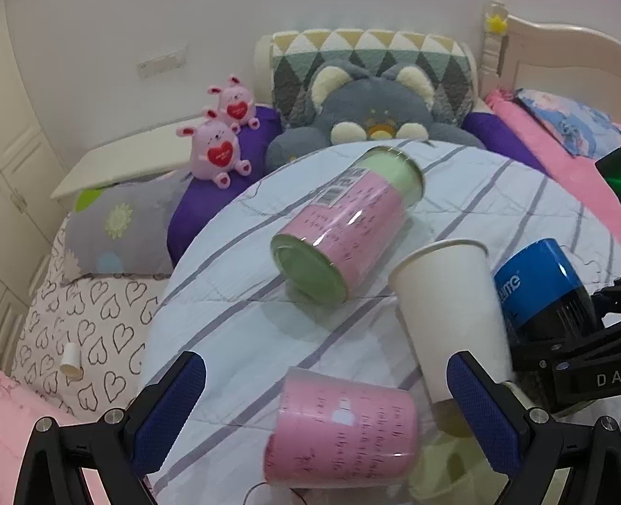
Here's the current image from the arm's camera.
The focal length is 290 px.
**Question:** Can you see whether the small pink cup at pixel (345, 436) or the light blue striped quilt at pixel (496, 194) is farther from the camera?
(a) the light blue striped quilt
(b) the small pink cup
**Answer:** a

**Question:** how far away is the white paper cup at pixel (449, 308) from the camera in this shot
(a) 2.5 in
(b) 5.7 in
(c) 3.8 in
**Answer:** b

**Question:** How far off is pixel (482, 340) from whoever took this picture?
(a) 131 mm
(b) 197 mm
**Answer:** a

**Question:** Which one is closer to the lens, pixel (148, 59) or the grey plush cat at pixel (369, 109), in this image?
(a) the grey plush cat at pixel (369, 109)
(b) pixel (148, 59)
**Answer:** a

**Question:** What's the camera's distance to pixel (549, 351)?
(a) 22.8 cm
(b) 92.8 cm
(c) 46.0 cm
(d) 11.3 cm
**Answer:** d

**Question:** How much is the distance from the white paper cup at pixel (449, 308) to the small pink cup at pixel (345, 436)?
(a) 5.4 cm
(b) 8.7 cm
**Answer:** b

